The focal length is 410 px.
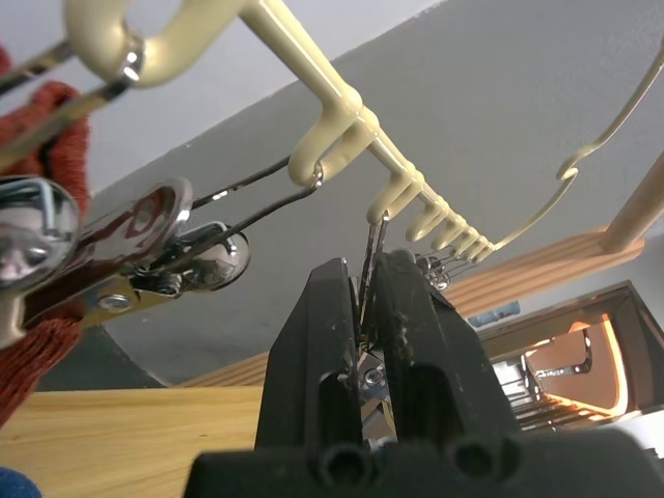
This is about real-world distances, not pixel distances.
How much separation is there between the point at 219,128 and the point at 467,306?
1.630 ft

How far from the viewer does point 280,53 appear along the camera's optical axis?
91 mm

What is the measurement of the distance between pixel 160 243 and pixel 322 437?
0.191ft

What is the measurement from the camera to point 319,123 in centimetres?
10.8

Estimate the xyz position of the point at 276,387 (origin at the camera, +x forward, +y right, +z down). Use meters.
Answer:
(0.065, -0.009, 0.023)

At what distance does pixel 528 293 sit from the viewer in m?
0.460

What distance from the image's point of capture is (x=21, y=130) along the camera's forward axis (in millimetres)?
117

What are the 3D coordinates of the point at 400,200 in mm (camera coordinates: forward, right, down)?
(144, 24, -16)

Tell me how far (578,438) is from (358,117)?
0.084 meters

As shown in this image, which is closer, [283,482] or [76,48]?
[283,482]

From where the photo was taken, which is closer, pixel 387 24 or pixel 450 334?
pixel 450 334

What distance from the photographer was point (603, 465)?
0.164 ft

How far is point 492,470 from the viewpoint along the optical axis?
0.049 metres

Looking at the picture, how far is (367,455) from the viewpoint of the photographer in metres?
0.051

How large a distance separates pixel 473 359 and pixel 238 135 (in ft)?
2.224

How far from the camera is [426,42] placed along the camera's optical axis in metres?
0.638
